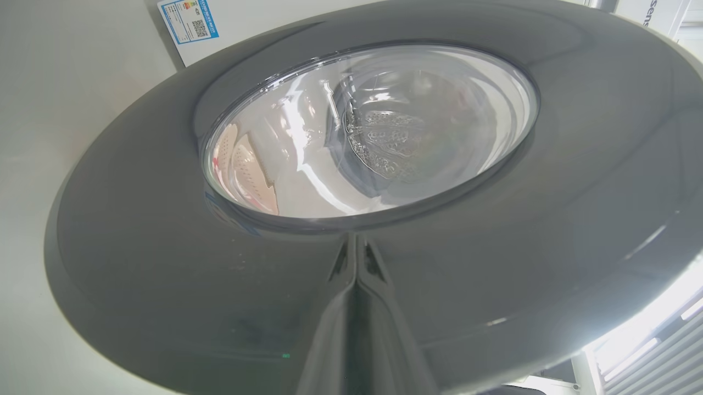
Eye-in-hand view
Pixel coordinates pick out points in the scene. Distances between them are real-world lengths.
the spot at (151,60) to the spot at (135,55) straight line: 1 inch
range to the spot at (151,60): 18 inches
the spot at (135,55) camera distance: 18 inches
